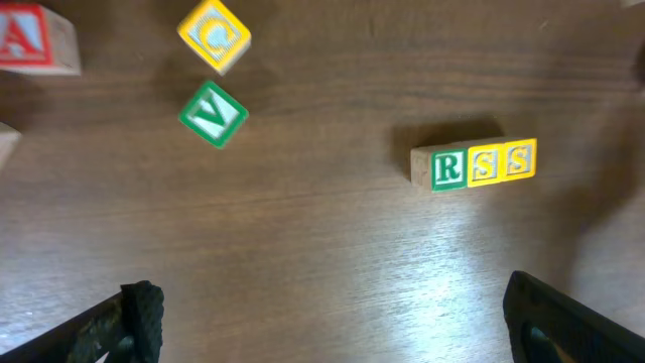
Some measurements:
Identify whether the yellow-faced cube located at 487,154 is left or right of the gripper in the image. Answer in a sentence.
For alignment with the yellow-faced cube located at 487,154, the direction of travel is right.
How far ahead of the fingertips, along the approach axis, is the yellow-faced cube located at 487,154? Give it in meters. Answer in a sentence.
The remaining forward travel before the fingers are even with the yellow-faced cube located at 487,154 is 0.160 meters.
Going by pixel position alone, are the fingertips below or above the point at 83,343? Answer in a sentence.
The fingertips appear above the point at 83,343 in the picture.
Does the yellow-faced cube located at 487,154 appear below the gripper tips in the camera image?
No.
